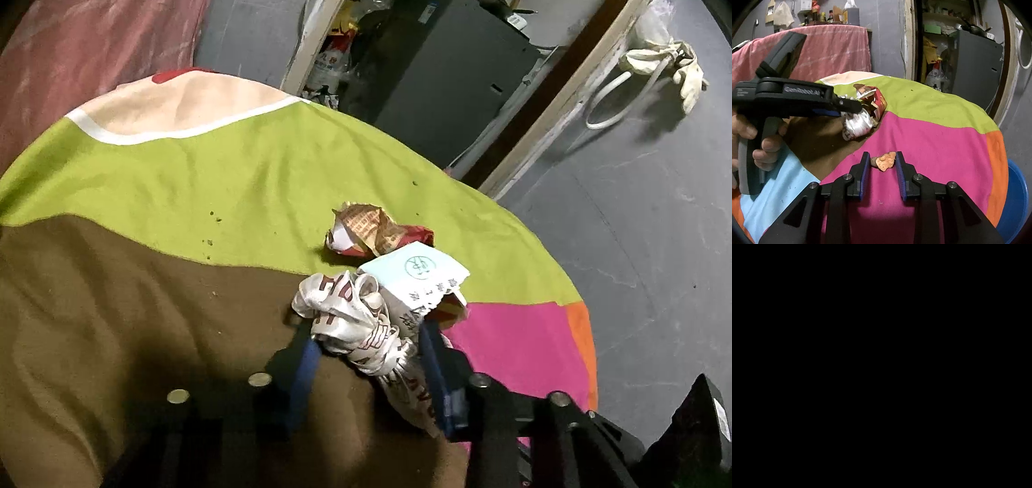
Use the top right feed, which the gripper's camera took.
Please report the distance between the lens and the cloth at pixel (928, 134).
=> 5.5 inches
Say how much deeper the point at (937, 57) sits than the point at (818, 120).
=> 40.7 inches
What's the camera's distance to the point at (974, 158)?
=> 3.8 inches
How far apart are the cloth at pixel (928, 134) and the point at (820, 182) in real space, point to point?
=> 5.5 inches
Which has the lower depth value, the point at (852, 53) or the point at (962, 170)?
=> the point at (962, 170)
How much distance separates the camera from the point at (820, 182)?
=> 3.7 inches
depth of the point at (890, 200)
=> 3.3 inches
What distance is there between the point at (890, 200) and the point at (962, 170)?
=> 3.2 inches
